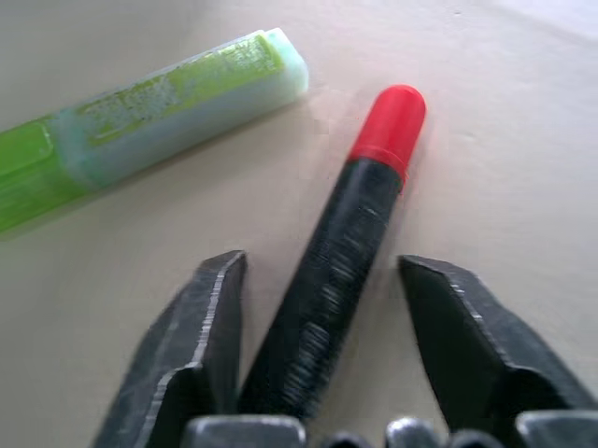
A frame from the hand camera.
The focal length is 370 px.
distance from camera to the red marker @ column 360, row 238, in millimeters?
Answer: I'd estimate 96 millimeters.
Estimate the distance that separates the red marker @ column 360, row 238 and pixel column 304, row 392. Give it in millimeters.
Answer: Just about 40 millimeters.
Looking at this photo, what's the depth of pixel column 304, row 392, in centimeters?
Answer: About 8.0 centimeters from the camera.
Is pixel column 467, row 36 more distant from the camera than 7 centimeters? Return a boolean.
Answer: true
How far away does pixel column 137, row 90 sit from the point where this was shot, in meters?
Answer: Roughly 0.109 meters from the viewpoint.
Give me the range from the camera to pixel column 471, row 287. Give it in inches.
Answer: 2.9 inches from the camera.
